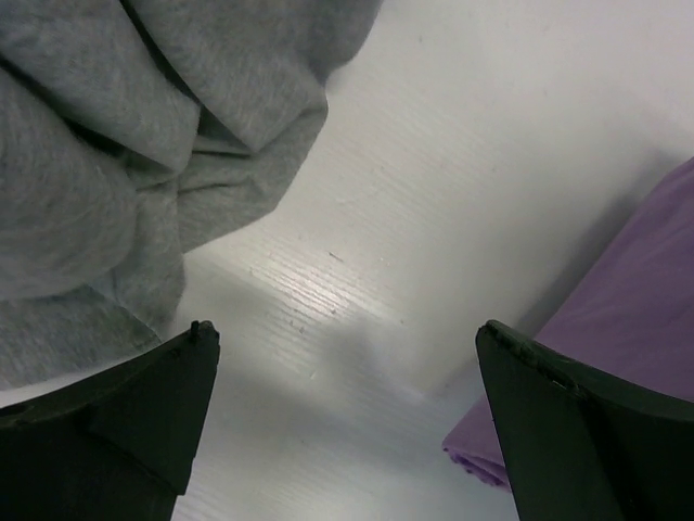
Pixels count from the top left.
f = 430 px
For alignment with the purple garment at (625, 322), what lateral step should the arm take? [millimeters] Right by 124 millimetres
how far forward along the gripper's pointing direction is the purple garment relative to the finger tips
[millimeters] Approx. 19 millimetres
